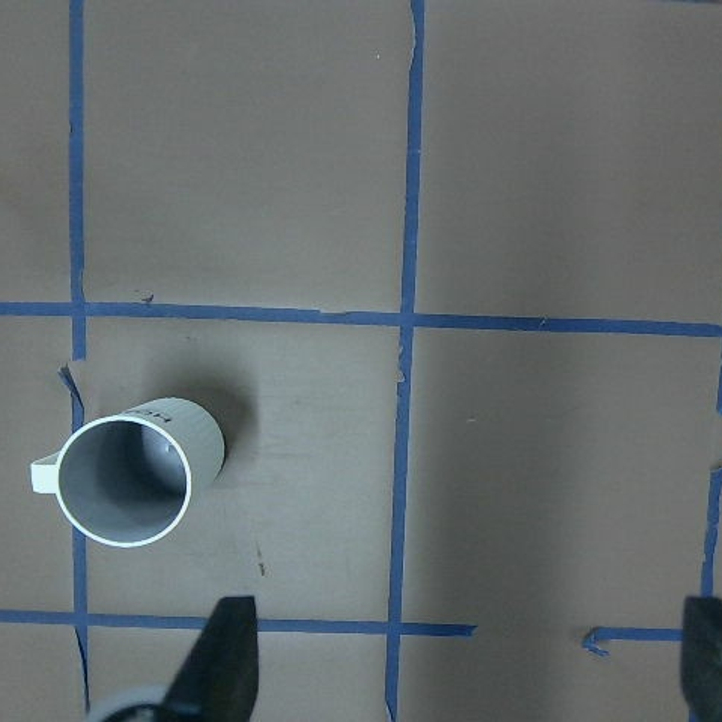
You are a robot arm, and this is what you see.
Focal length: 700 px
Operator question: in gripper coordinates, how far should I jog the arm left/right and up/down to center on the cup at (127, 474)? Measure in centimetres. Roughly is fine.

22 centimetres left, then 6 centimetres down

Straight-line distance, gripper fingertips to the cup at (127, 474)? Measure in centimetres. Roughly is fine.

42 centimetres

